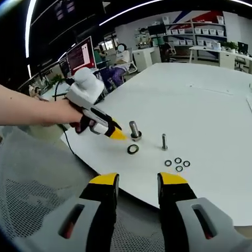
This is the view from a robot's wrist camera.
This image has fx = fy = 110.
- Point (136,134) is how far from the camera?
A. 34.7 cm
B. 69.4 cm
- A
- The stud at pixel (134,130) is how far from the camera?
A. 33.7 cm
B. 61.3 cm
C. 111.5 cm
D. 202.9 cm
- A
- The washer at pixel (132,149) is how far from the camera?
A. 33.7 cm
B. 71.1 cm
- A
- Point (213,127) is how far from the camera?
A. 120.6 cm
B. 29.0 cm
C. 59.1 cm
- B
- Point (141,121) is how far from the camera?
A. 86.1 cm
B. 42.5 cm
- B
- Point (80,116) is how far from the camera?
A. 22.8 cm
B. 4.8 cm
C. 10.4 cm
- A
